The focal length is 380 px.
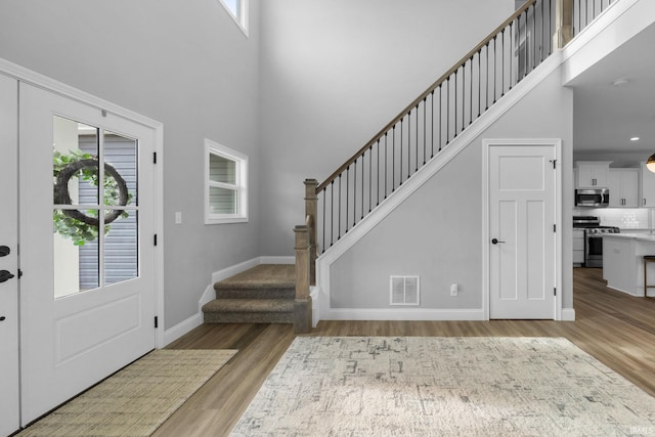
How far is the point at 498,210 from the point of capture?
14.9 ft

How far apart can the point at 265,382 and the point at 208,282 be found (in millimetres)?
1982

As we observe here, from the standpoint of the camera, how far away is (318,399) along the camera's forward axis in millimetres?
2639

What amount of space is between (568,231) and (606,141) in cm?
482

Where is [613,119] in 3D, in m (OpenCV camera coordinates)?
(4.52, -1.57, 5.95)

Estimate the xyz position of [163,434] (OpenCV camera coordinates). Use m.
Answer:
(-0.97, 1.28, 2.23)

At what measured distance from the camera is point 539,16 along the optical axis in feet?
24.5

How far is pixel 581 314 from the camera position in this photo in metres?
4.76

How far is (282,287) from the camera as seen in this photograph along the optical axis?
4.71 meters

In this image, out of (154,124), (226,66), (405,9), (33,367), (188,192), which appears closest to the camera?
(33,367)

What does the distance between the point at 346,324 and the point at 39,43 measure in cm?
372

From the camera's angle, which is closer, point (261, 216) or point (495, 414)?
point (495, 414)

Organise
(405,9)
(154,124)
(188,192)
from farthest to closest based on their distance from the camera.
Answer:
1. (405,9)
2. (188,192)
3. (154,124)

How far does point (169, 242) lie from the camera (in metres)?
3.74

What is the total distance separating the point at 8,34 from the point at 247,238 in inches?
157

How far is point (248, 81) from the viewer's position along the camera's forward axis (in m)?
5.86

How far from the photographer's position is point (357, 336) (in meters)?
4.01

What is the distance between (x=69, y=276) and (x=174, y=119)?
6.20ft

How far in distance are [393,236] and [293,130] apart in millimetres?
2858

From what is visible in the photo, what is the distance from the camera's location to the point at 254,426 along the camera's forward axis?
7.58ft

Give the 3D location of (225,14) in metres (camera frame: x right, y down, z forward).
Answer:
(-1.34, -2.68, 4.96)

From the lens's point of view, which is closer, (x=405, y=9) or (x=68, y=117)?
(x=68, y=117)

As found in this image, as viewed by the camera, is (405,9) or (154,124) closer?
(154,124)
